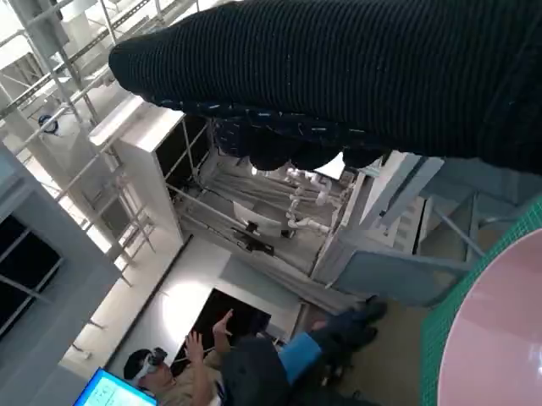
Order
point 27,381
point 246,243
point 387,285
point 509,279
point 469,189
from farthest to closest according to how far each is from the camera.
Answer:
point 246,243 > point 27,381 > point 469,189 > point 387,285 > point 509,279

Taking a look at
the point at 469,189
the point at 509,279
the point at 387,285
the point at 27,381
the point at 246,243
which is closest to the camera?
the point at 509,279

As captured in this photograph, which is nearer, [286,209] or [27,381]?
[27,381]

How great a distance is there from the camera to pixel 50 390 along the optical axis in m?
3.08

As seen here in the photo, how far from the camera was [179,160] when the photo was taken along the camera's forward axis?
13.450 feet

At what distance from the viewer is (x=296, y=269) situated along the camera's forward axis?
4124mm

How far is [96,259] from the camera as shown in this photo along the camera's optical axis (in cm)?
284.6

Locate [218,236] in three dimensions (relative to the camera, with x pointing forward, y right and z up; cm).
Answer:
(418.8, -62.8, -42.5)

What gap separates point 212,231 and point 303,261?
118.7 cm

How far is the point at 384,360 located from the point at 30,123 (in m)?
3.16

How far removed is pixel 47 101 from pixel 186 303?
2601mm

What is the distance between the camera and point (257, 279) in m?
4.22

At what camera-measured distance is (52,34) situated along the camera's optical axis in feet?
6.57

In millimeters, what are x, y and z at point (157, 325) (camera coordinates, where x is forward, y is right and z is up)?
(3903, -1289, -1420)

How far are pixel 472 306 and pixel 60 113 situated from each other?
2.56 metres

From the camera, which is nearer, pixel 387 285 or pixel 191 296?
pixel 387 285

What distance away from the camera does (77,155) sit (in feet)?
8.46

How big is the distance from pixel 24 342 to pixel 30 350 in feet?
0.30

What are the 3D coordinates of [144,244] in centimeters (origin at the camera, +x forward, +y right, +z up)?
(429.9, -158.8, -53.4)

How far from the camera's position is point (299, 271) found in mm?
4120

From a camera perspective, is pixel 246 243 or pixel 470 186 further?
pixel 246 243

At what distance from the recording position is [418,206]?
3292 millimetres

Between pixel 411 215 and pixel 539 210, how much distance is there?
299.3 cm
